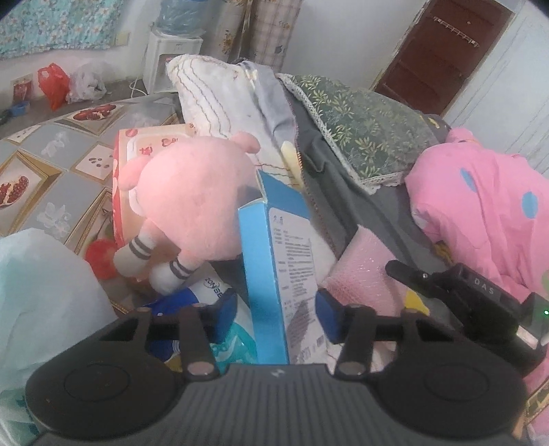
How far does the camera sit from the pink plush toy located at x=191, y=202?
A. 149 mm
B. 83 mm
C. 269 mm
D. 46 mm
A
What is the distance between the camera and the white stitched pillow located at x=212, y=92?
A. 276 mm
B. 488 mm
A
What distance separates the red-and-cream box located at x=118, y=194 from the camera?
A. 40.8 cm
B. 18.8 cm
B
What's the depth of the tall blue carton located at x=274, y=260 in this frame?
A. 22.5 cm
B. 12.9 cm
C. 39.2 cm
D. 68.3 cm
B
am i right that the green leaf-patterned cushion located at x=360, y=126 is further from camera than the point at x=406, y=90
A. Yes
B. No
B
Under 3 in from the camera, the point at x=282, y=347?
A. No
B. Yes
A
